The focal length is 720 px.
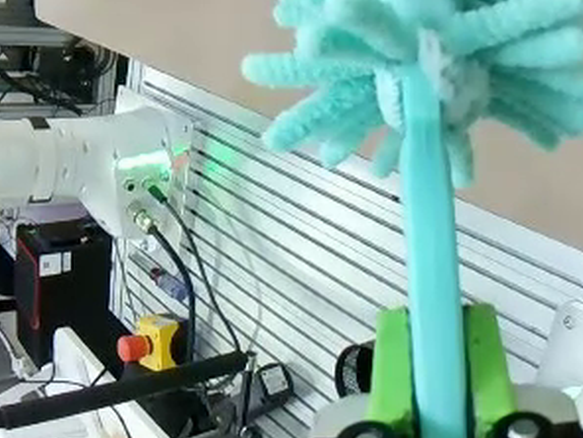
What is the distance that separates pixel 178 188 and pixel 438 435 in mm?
887

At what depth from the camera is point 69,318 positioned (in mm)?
2188

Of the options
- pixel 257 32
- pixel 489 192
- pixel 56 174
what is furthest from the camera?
pixel 56 174

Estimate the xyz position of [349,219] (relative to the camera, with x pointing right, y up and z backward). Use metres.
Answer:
(0.059, -0.001, -0.730)

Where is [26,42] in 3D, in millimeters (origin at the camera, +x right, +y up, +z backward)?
(-884, 566, -2215)

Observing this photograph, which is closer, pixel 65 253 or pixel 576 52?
pixel 576 52

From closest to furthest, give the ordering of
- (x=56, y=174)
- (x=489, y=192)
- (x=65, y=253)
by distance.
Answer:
(x=489, y=192)
(x=56, y=174)
(x=65, y=253)

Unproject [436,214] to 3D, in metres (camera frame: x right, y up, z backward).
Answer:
(0.026, 0.001, -0.129)

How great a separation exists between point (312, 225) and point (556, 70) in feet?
2.113

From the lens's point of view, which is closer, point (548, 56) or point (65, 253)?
point (548, 56)

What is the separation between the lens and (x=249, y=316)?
2.914 ft

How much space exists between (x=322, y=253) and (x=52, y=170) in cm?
38.0

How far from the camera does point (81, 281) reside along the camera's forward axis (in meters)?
2.172

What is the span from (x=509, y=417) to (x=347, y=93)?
0.073 metres

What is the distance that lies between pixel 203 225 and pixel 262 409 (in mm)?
251

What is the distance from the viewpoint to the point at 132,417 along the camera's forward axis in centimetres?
97.4

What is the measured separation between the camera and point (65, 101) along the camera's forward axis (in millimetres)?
2371

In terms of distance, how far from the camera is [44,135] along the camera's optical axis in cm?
89.5

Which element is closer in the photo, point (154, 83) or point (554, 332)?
point (554, 332)

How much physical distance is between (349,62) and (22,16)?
2.407m

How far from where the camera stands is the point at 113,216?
0.986 meters

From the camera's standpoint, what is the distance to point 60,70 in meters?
2.354

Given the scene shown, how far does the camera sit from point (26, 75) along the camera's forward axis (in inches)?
91.44
